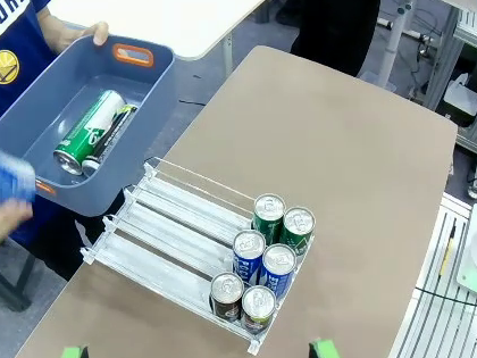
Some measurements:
**To get the dark can near <227, 288> onto the green can near <298, 225>, is the required image direction down or up?**
up

**Is the dark can near <227, 288> narrow enough to be grasped by fingers that can open only to 57 millimeters? Write 1 for yes and 0 for no.**
1

